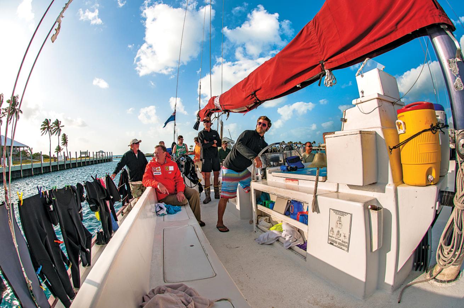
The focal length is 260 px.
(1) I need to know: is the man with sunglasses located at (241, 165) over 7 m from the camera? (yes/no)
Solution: No.
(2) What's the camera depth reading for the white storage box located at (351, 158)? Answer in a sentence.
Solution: The white storage box located at (351, 158) sits about 1.97 m away.
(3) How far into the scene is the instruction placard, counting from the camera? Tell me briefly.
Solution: 1.99 m.
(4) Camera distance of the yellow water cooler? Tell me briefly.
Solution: 1.76 m from the camera.
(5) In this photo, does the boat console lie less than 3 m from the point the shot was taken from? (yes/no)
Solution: Yes.
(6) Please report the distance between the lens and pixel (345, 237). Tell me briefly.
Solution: Maybe 1.95 m.
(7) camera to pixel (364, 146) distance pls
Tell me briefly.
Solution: 1.92 m.
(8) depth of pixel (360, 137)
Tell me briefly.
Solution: 1.90 m from the camera.
